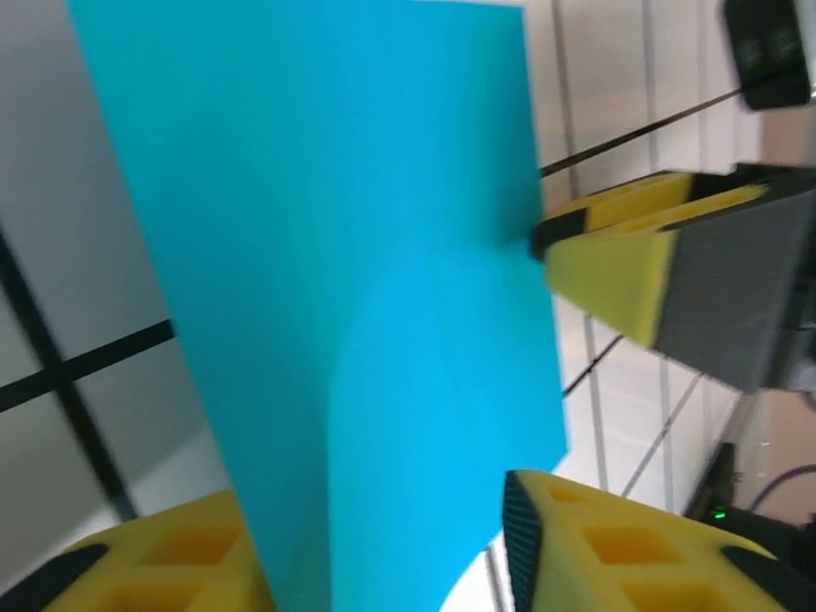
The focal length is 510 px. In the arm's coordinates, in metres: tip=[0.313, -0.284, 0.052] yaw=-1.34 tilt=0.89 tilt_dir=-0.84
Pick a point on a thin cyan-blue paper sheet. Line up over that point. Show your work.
Thin cyan-blue paper sheet: pixel (327, 158)
Where the gripper would land: (283, 438)
Gap right in the picture ≈ 0.011 m
Gap up in the picture ≈ 0.068 m
Picture right, in the arm's axes = (cos(yaw), sin(yaw)) = (cos(-1.34), sin(-1.34)) = (0.229, -0.973)
Picture up, in the arm's axes = (-sin(yaw), cos(yaw)) = (0.973, 0.229)
Move = gap right * picture right + gap up * picture up = 0.011 * (0.229, -0.973) + 0.068 * (0.973, 0.229) = (0.069, 0.005) m
Target = tip + move = (0.313, -0.284) + (0.069, 0.005) = (0.382, -0.279) m
Distance to move = sqrt(0.069^2 + 0.005^2) = 0.069 m
Lined up already (within 0.02 m)? 0.069 >= 0.02, so no
